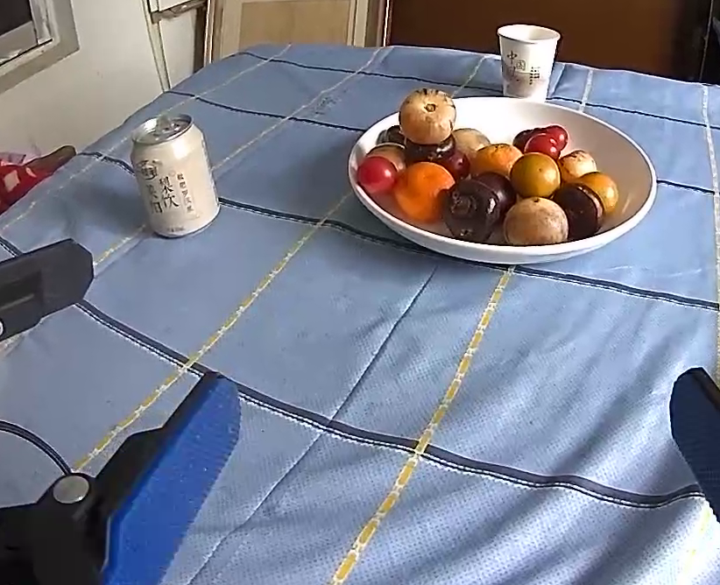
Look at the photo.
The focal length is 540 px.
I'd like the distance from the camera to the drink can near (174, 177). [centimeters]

about 40.7 centimeters

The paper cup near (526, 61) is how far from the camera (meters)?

about 0.550 meters

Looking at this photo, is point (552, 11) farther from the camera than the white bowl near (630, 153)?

yes

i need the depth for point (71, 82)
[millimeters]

about 1313 millimeters

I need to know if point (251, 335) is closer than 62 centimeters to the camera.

yes

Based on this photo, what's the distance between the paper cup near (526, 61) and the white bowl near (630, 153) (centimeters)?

about 19.5 centimeters

